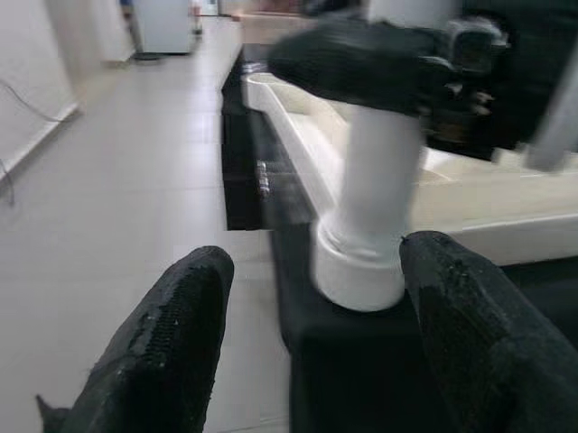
Pixel 288,290 is how far from the camera? 210 mm
As seen in the photo, which lies farther from the camera: pixel 482,294 or pixel 316,190? pixel 316,190
What is the Euclidean distance between pixel 295,267 and pixel 216,336? 141 mm
Compute the depth of pixel 311,79 in camera coordinates. 121 mm
From where the camera stands, is pixel 295,267 or pixel 389,130 closer? pixel 389,130
